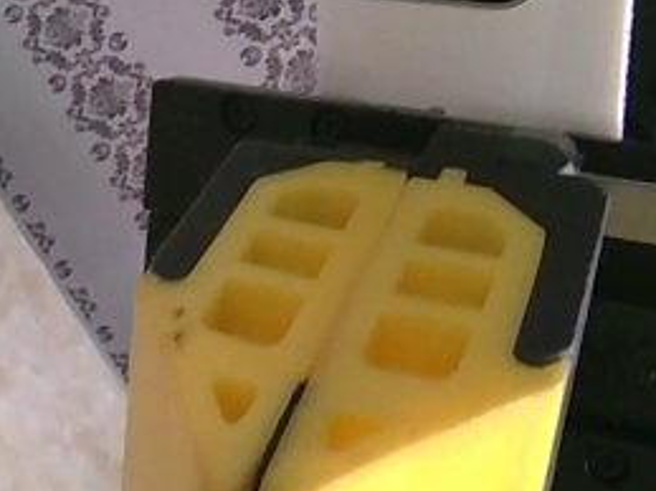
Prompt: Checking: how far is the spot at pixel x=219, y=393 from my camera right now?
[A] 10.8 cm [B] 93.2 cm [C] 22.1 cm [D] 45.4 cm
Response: A

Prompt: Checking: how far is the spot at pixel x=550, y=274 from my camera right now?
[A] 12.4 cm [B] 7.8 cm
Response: A

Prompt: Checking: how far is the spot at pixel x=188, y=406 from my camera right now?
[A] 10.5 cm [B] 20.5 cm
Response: A

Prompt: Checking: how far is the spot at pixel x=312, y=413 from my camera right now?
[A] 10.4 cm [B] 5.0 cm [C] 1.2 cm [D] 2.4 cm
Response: A

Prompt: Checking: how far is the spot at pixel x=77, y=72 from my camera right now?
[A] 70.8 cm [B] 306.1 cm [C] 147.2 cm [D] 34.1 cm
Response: A

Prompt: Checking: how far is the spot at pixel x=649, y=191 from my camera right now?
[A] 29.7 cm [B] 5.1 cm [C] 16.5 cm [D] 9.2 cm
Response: C

